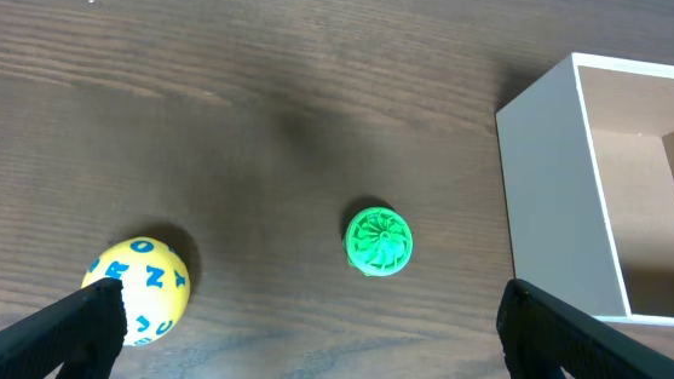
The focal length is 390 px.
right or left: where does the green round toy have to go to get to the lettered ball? left
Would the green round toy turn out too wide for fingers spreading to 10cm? nope
